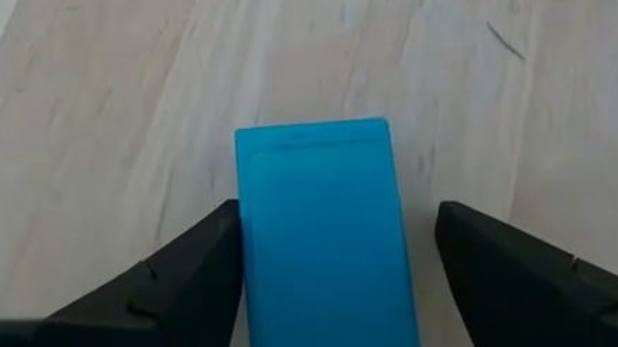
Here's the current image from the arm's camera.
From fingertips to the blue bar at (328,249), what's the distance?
22 millimetres.
